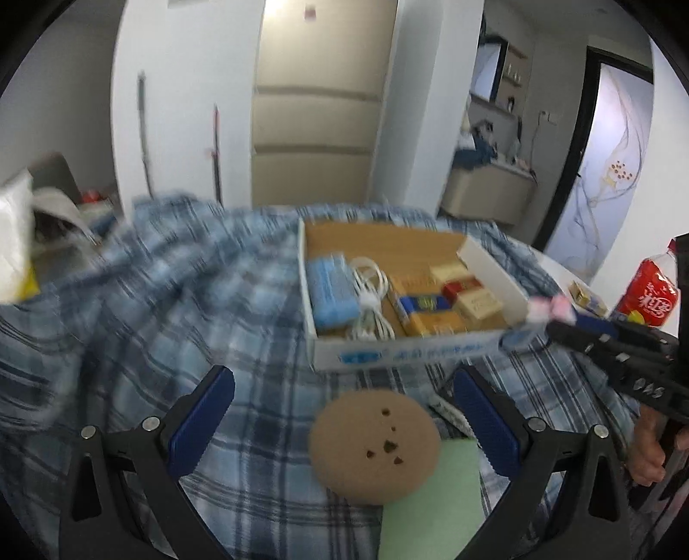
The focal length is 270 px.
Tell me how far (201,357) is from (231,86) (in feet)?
4.921

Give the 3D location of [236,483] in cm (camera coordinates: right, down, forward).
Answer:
(-6.6, 11.7, 11.9)

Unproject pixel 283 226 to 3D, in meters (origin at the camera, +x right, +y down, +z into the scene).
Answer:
(-0.083, -0.087, 0.348)

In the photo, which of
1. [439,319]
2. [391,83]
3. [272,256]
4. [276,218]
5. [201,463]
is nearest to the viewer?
[201,463]

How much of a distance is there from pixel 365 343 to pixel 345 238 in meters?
0.181

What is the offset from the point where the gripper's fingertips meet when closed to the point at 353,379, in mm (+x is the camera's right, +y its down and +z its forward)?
(7, 34, 65)

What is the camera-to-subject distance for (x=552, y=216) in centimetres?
148.4

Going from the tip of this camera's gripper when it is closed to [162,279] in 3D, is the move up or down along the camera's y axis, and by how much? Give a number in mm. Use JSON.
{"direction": "up", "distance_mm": 46}

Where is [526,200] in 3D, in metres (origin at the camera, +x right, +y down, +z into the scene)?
(1.295, -0.647, 1.485)

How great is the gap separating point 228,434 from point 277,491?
0.050m

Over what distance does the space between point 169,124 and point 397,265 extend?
154.6cm

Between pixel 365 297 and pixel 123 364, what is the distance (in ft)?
0.729

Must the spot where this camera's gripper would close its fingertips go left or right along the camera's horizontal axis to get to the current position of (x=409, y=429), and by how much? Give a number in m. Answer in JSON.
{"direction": "right", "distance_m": 0.041}

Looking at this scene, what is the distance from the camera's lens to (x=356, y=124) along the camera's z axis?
0.929 meters

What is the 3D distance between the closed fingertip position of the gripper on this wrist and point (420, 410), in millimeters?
72

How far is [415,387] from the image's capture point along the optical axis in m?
0.199

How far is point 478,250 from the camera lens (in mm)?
330

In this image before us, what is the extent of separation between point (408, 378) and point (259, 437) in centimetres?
12.4

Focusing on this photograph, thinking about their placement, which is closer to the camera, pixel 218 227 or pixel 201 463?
pixel 201 463

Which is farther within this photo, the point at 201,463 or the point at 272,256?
the point at 272,256

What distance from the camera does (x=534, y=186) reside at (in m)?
1.407

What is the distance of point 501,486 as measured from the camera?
0.424 ft

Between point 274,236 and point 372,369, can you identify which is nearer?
point 372,369

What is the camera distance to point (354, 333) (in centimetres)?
22.2

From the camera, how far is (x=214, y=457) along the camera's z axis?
0.421ft

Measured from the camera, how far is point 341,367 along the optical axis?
0.193m

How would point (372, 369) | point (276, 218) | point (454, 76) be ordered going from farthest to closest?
point (454, 76) → point (276, 218) → point (372, 369)
